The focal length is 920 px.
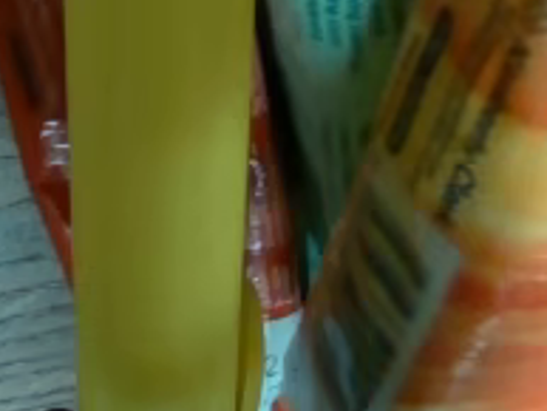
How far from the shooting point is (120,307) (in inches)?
2.66

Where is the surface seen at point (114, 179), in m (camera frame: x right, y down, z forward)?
(-0.011, -0.002, 0.063)

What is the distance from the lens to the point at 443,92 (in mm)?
69

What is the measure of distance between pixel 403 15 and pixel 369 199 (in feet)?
0.054

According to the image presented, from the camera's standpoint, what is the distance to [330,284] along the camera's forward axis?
90mm

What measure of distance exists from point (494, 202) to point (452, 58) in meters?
0.011

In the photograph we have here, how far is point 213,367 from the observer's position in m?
0.072

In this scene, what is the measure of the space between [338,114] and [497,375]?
0.089 ft

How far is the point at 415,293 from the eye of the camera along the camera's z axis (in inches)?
3.01

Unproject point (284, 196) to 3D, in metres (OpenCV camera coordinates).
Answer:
(0.001, -0.001, 0.101)

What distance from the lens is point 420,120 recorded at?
7.2 centimetres

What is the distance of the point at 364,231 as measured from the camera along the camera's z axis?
82 millimetres

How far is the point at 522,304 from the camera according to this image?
0.240 ft

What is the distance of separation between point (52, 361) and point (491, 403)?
7.3cm

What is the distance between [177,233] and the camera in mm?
65

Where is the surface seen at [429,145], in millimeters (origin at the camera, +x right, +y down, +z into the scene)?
(12, -5, 71)
